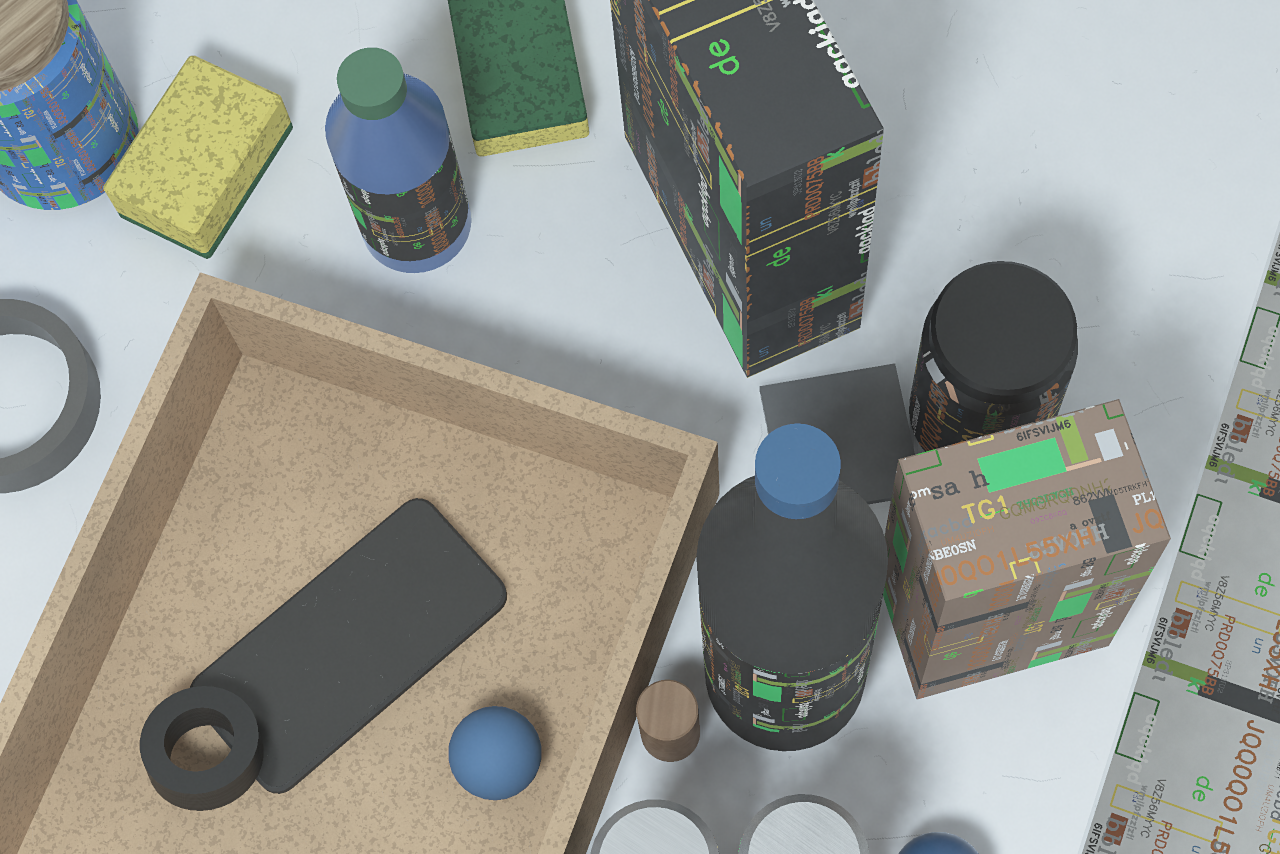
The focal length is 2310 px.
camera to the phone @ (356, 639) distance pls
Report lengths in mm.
1094
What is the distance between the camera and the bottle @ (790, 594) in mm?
878
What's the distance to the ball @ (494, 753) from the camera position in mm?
1038
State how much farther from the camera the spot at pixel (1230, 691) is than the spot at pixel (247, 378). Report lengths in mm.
797
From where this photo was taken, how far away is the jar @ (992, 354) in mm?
1019
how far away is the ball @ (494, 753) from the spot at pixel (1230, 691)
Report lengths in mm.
1074
